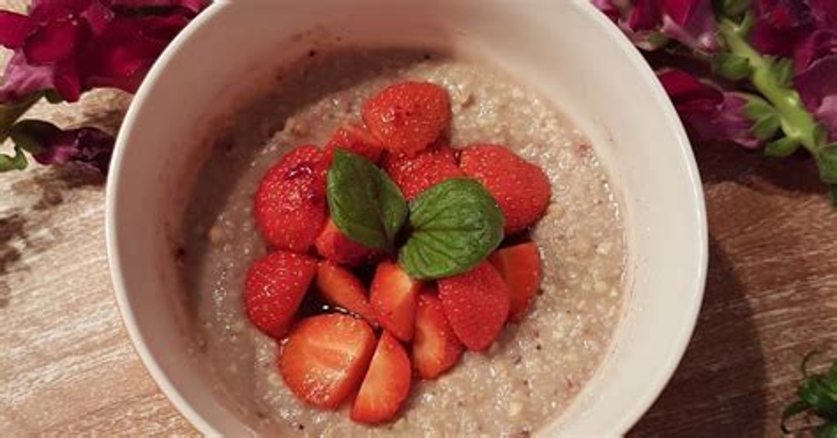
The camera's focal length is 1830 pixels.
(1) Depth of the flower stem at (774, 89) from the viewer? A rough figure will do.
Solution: 54 cm.
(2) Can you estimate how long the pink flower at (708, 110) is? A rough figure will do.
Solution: 4 cm.
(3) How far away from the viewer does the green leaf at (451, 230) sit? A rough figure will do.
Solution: 48 cm.
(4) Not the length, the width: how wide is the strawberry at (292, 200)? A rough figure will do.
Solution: 2 cm.
